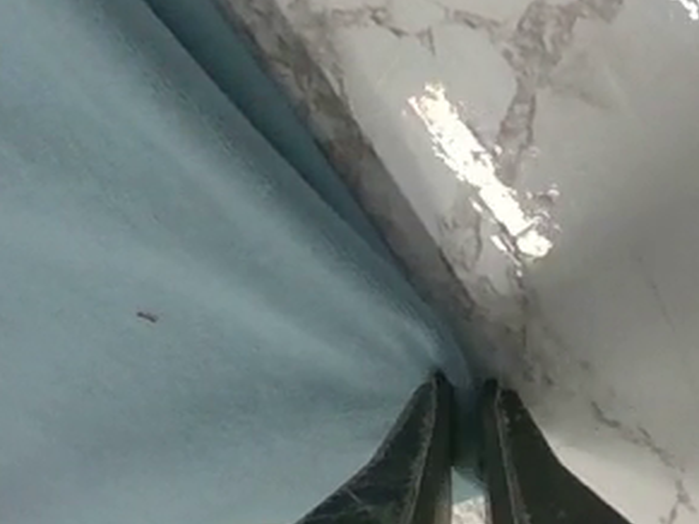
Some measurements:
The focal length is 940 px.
Could you figure out which of point (x=44, y=489) and point (x=517, y=198) is farther away?
Point (x=44, y=489) is farther.
Could you figure out which of point (x=198, y=188) and point (x=647, y=318) is farther away?
Point (x=198, y=188) is farther.
Could you figure out which of point (x=164, y=32) and point (x=239, y=462) is farther away?
Point (x=239, y=462) is farther.
I'm checking: point (x=263, y=157) further than 30 cm from the camera?
no
Estimate the distance that separates point (x=263, y=157) and point (x=164, y=32). Round it.
They're about 2 cm apart.
